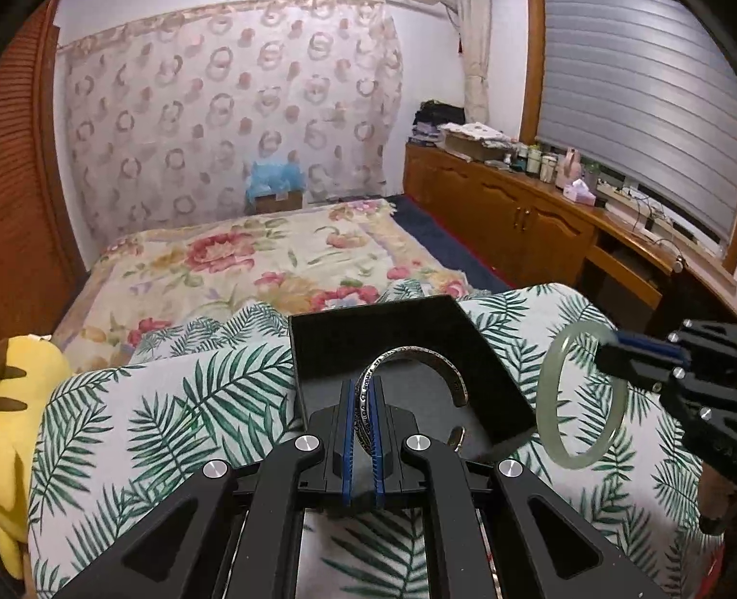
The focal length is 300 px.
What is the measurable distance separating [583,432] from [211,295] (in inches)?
33.82

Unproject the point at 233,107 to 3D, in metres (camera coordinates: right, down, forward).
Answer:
(-0.818, -1.195, 1.412)

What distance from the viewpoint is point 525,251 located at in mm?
1321

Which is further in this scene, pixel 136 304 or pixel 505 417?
pixel 136 304

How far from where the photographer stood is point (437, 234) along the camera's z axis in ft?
3.750

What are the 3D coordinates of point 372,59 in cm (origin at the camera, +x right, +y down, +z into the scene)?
(3.5, -163.0, 152.4)

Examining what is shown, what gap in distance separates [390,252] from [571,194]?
0.928 m

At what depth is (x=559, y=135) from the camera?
52.32 inches

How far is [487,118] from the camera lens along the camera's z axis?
168.8 centimetres

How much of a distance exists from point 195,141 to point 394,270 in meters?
1.534

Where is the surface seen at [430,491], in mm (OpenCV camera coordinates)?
(15, 46, 59)

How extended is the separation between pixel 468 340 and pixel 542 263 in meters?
1.301

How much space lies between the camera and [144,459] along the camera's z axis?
14.6cm

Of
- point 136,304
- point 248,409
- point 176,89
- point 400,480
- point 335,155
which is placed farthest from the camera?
point 335,155

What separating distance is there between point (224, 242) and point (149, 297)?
14.88 inches

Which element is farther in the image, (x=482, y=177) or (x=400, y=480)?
(x=482, y=177)

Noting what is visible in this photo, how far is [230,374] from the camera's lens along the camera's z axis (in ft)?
0.716

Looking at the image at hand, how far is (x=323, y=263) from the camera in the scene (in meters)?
0.927

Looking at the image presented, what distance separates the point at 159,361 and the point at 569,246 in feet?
4.627

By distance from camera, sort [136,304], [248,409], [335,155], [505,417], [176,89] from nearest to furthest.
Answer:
[505,417] < [248,409] < [136,304] < [176,89] < [335,155]

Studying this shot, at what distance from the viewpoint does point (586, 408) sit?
0.206m

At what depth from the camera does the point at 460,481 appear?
61mm

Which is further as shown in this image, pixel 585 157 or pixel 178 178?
pixel 178 178
